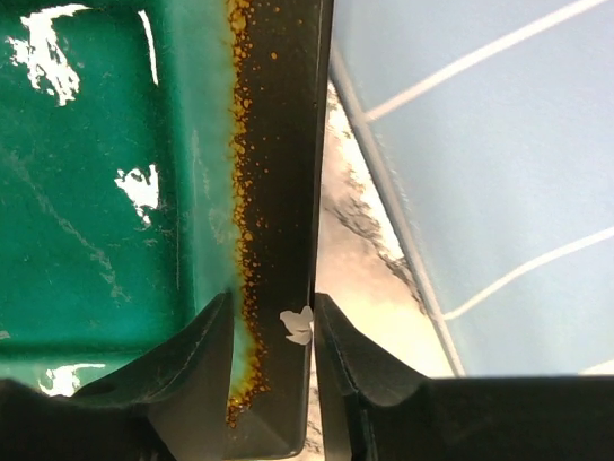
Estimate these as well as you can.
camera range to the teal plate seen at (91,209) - 5.5 inches
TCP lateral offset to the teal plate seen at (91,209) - left 2.2 inches
